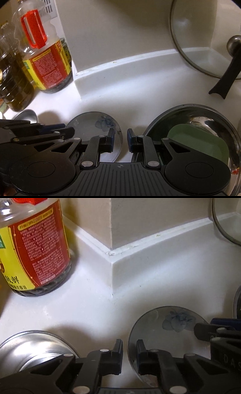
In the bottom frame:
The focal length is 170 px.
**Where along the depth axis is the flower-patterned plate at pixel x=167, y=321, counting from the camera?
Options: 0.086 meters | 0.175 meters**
0.175 meters

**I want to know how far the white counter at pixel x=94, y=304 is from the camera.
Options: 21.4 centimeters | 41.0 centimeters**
21.4 centimeters

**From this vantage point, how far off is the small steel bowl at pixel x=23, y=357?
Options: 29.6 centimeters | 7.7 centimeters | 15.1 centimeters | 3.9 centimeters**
15.1 centimeters

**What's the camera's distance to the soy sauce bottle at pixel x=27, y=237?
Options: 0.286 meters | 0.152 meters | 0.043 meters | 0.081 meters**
0.152 meters

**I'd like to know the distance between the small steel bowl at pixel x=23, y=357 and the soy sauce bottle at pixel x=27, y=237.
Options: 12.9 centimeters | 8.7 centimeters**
12.9 centimeters

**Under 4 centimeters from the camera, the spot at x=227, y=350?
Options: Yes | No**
No

